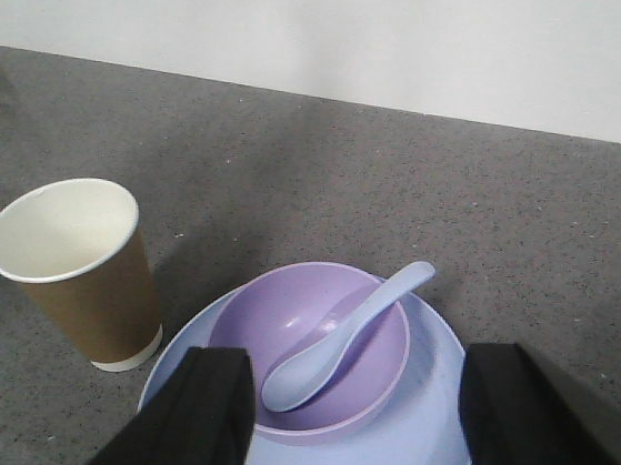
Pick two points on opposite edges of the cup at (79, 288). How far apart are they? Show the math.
Actual size ≈ 14.1 cm
Edge pixels: (56, 182), (97, 368)
Apparent size = √((97 - 56)² + (368 - 182)²) = 190 px
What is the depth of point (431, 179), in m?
0.565
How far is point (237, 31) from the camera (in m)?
0.675
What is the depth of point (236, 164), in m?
0.604
